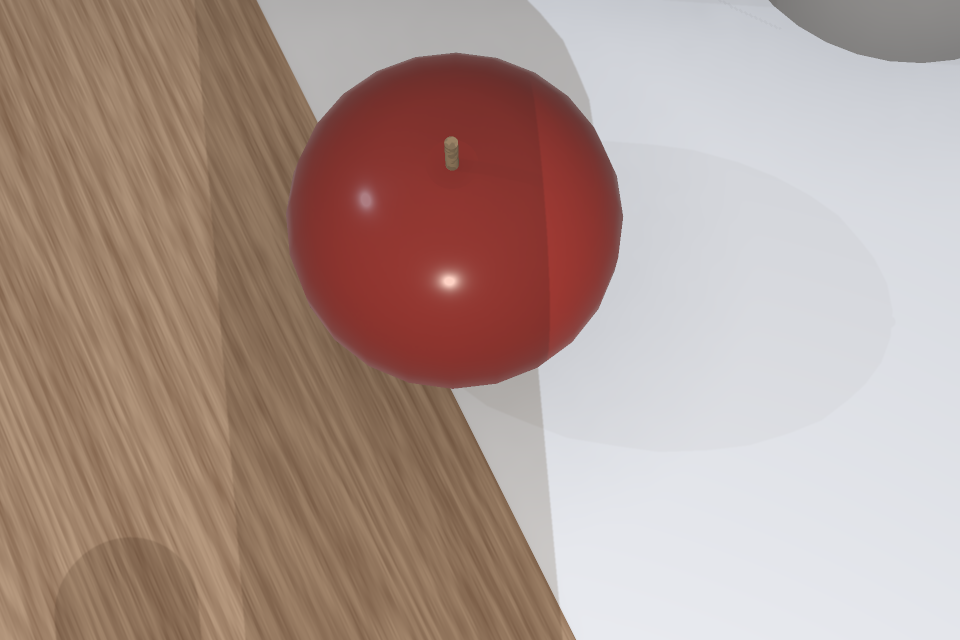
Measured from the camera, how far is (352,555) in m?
0.324

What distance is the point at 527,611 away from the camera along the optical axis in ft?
1.051

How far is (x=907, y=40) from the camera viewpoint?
0.346 meters

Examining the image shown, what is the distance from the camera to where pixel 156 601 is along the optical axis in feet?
1.053

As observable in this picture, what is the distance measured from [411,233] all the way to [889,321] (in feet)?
0.395

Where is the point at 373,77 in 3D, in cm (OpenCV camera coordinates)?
(-2.1, -4.8, 30.1)

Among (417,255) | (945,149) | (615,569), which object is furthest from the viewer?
(945,149)

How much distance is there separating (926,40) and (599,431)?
0.382ft

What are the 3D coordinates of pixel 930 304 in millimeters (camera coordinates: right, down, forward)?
(101, -3, 340)

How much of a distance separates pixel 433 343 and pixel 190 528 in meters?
0.076

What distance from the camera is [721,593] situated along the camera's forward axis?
1.056 feet

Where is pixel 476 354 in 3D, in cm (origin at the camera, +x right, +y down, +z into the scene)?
(-0.1, 0.7, 29.0)

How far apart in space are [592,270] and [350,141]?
53 millimetres

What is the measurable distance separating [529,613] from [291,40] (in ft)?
0.472

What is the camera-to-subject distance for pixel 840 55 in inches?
14.04

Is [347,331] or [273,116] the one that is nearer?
[347,331]

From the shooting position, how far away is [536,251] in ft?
0.927

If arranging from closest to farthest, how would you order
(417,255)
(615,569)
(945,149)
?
1. (417,255)
2. (615,569)
3. (945,149)

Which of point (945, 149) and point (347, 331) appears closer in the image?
point (347, 331)

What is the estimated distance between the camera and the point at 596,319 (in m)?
0.339

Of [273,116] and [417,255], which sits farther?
[273,116]

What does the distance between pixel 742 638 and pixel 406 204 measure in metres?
0.118

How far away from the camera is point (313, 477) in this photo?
0.328m
